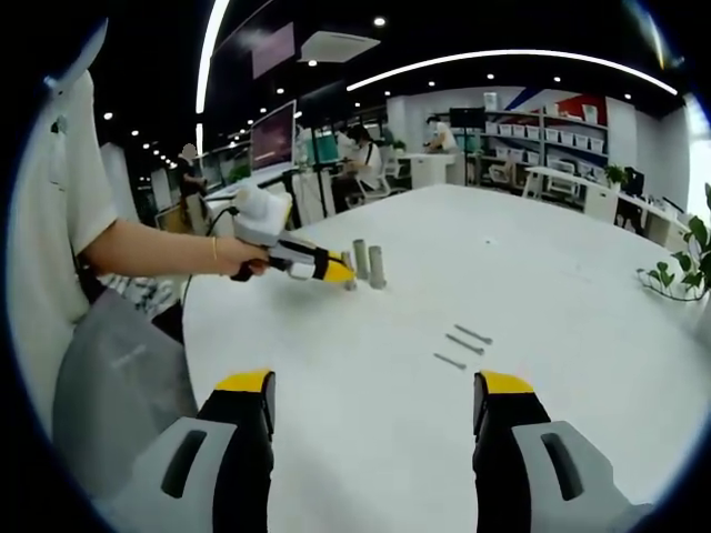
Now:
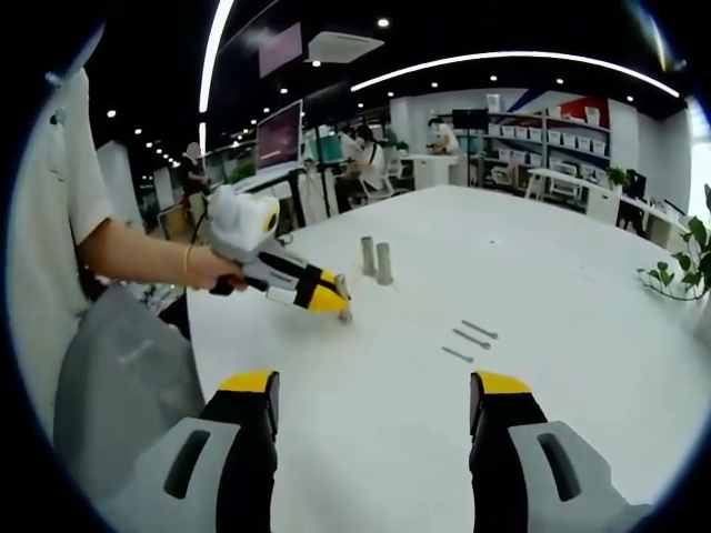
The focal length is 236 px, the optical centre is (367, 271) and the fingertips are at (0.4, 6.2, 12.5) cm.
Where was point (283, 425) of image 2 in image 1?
[279, 425]
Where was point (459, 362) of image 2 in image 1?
[451, 369]
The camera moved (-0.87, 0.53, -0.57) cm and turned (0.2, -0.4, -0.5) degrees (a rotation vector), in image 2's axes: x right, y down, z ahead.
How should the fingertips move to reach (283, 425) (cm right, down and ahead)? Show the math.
In image 1: (279, 425)
Lens distortion: too large to triangulate
Depth by eye: about 17.8 cm
Right of the camera: about -7.9 cm
Down from the camera: about 14.6 cm
Offset = (right, down, depth) - fingertips = (-7.9, 14.6, 17.8) - (0.4, 6.2, 12.5) = (-8.3, 8.4, 5.3) cm
Is that point where the fingertips would close? no
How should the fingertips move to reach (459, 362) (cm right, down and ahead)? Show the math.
In image 1: (451, 369)
Lens distortion: too large to triangulate
Depth by eye: about 22.7 cm
Right of the camera: about 9.9 cm
Down from the camera: about 9.8 cm
Offset = (right, down, depth) - fingertips = (9.9, 9.8, 22.7) - (0.4, 6.2, 12.5) = (9.5, 3.6, 10.2) cm
Is that point where the fingertips would close? no
